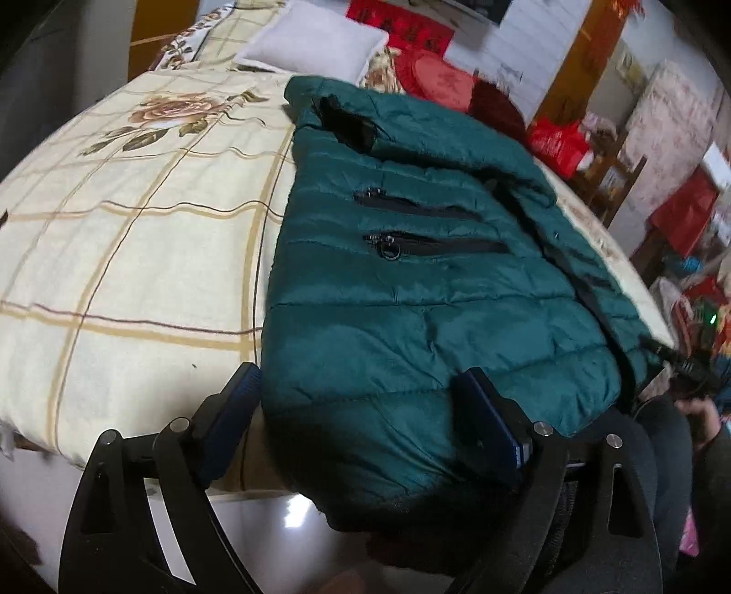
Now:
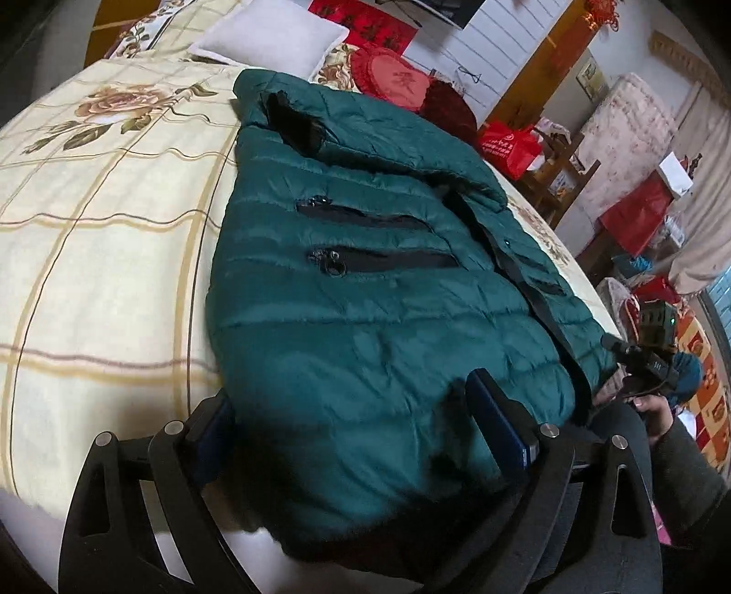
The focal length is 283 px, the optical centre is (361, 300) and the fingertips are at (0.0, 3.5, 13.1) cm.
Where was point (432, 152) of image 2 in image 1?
[480, 148]
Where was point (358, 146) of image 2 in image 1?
[408, 143]
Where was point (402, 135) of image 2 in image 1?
[450, 133]
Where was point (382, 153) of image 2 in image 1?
[431, 149]
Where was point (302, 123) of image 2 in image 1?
[354, 123]
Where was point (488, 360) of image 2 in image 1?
[532, 339]
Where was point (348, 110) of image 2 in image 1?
[397, 110]
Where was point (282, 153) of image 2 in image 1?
[337, 150]
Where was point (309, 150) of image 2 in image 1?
[363, 147]
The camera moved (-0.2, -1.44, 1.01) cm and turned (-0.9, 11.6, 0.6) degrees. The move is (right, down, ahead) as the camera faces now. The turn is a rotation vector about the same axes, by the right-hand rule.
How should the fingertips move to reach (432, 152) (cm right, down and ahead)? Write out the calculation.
In image 1: (480, 148)
Lens distortion: too large to triangulate
Depth by eye: about 27.1 cm
Right of the camera: about 7.7 cm
Down from the camera: about -16.1 cm
From the fingertips = (right, down, depth) - fingertips = (7.7, -16.1, 27.1) - (0.0, 3.5, 13.1) = (7.7, -19.6, 14.0) cm
Between the fingers? no
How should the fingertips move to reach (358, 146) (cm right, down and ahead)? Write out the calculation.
In image 1: (408, 143)
Lens distortion: too large to triangulate
Depth by eye: about 20.9 cm
Right of the camera: about -0.2 cm
Down from the camera: about -12.7 cm
From the fingertips = (right, down, depth) - fingertips = (-0.2, -12.7, 20.9) - (0.0, 3.5, 13.1) = (-0.2, -16.2, 7.8) cm
Between the fingers? no
